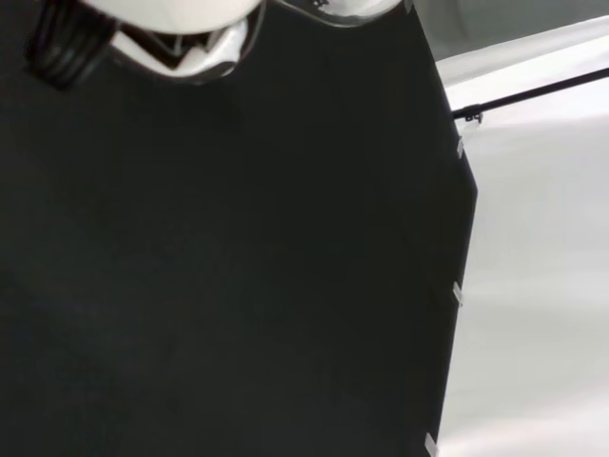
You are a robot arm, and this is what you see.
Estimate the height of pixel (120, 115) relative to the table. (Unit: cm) around 0.0 cm
